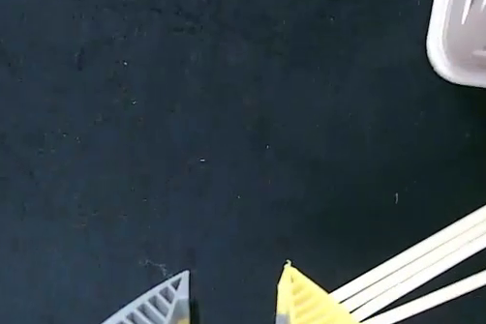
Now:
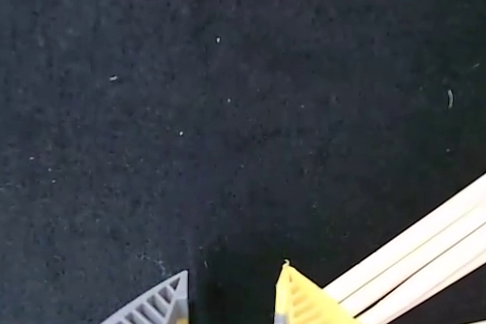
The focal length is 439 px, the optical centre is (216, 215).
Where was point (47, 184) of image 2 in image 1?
[153, 218]
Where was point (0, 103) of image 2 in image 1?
[131, 166]
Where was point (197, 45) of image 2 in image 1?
[253, 148]
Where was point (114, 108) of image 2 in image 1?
[199, 178]
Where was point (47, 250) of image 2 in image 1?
[147, 258]
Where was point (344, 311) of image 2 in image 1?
on the gripper
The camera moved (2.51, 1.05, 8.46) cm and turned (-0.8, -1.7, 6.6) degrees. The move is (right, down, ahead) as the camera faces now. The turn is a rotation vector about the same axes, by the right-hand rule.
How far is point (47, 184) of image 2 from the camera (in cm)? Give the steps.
In image 1: (153, 218)
Lens distortion: small
Corrected for the turn = (153, 218) rotated by (0.8, 1.7, -6.6) degrees = (167, 218)
Disparity in x = 167 − 47 = 120 px
Pixels from centre = 167 − 216 = -49 px
Depth = (focal length × move right − pixels from centre × move ahead) / disparity = (439 × 2.51 − (-49) × 8.46) / 120 = (1101.89 − (-414.54)) / 120 = 1516.43 / 120 = 12.6 cm
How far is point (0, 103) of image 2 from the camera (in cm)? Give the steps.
In image 1: (131, 166)
Lens distortion: small
Corrected for the turn = (131, 166) rotated by (0.8, 1.7, -6.6) degrees = (139, 169)
Disparity in x = 139 − 0 = 139 px
Pixels from centre = 139 − 216 = -77 px
Depth = (focal length × move right − pixels from centre × move ahead) / disparity = (439 × 2.51 − (-77) × 8.46) / 139 = (1101.89 − (-651.42)) / 139 = 1753.31 / 139 = 12.6 cm
